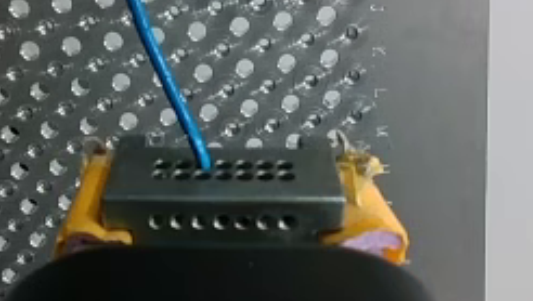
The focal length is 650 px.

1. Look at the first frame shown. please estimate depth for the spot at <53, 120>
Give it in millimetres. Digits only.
314
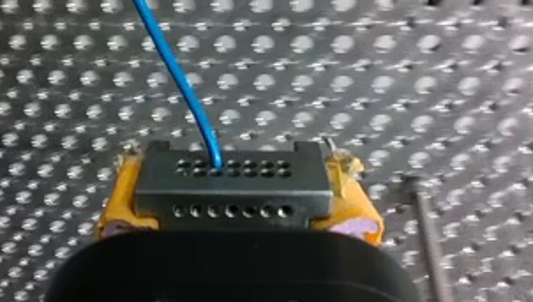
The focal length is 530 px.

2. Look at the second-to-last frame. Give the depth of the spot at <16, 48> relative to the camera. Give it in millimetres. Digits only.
300
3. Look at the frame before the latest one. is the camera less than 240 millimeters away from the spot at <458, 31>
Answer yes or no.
no
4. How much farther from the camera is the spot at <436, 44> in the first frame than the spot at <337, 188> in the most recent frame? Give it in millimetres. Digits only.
166
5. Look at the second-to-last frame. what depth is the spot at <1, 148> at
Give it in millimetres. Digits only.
319
